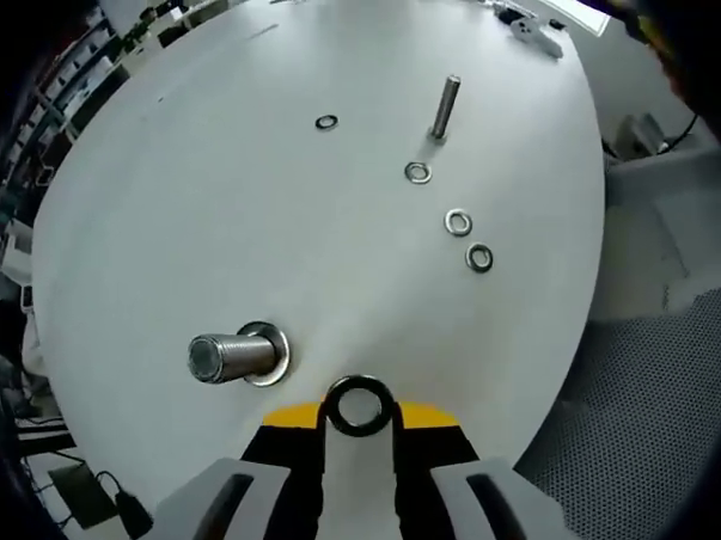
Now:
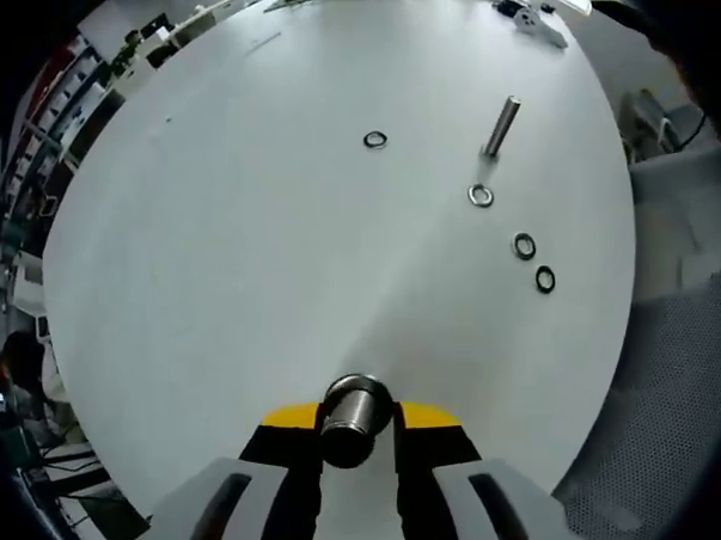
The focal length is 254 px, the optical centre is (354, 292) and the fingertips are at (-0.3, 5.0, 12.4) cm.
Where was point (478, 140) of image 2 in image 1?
[430, 124]
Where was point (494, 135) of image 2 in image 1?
[439, 116]
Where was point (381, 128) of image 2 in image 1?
[334, 112]
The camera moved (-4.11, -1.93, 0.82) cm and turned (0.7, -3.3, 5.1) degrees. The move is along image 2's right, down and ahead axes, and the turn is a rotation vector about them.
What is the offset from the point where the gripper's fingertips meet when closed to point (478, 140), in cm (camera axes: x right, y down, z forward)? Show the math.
In image 1: (430, 124)
Lens distortion: too large to triangulate
Depth by eye ≈ 16.2 cm
Right of the camera ≈ 10.1 cm
Down from the camera ≈ -12.4 cm
From the fingertips = (right, down, depth) - fingertips = (10.1, -12.4, 16.2) - (-0.3, 5.0, 12.4) = (10.4, -17.4, 3.8) cm
Between the fingers? no
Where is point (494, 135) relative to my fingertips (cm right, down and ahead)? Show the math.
In image 1: (439, 116)
Lens distortion: too large to triangulate
Depth by eye ≈ 13.6 cm
Right of the camera ≈ 10.0 cm
Down from the camera ≈ -11.2 cm
From the fingertips = (right, down, depth) - fingertips = (10.0, -11.2, 13.6) - (-0.3, 5.0, 12.4) = (10.3, -16.2, 1.2) cm
Between the fingers? no
